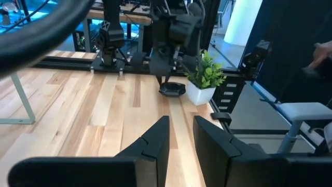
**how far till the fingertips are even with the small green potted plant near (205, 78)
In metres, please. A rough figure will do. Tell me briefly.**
0.37 m along the approach axis.

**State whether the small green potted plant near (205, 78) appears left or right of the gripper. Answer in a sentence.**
The answer is right.

